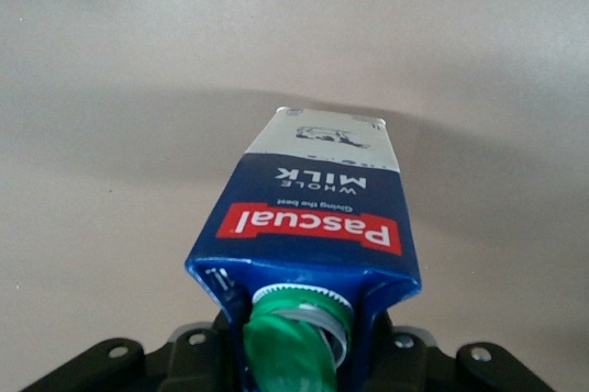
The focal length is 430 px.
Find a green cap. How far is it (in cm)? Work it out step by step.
Pixel: (288, 351)
Edge pixels: (244, 346), (333, 357)
Size in pixels = √((333 − 244)² + (357 − 346)²) = 90 px
Real size ≈ 2.4 cm
Depth = focal length × real size ÷ size in pixels = 430 × 2.4 ÷ 90 = 11.5 cm
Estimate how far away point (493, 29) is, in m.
0.345
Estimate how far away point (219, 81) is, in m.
0.361
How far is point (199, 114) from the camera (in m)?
0.369
